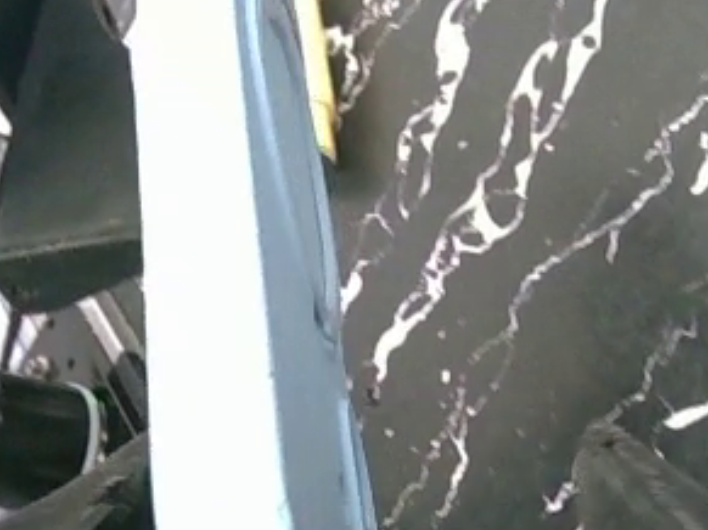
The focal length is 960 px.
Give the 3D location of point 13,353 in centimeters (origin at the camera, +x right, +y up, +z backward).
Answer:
(-19.4, -5.1, -54.9)

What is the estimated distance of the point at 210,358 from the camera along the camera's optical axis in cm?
9.1

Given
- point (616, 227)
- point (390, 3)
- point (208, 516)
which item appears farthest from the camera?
point (390, 3)

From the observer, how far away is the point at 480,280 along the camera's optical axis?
32.2 cm

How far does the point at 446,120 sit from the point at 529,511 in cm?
15.1

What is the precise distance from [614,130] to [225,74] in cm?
21.5

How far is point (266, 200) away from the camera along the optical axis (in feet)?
0.346

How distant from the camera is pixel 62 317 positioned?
52.2 centimetres

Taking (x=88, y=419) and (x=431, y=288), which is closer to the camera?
(x=431, y=288)

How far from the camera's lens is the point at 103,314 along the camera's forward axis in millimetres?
509

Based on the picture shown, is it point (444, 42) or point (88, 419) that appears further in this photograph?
point (88, 419)

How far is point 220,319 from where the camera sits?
0.093m

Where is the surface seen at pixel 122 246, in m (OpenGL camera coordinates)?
(-0.047, 0.003, -0.196)

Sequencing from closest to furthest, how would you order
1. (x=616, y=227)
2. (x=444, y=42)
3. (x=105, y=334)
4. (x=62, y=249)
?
(x=62, y=249)
(x=616, y=227)
(x=444, y=42)
(x=105, y=334)

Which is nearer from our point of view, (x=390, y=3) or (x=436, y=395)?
(x=436, y=395)

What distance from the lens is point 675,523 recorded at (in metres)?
0.099

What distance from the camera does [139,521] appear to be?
11.7cm

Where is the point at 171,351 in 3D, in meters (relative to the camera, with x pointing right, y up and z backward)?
(-0.017, -0.008, -0.092)

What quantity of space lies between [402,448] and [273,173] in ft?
0.744

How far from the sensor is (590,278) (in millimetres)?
291

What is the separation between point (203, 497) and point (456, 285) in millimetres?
249

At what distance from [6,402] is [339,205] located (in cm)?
17.3

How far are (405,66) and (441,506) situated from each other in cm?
17.6
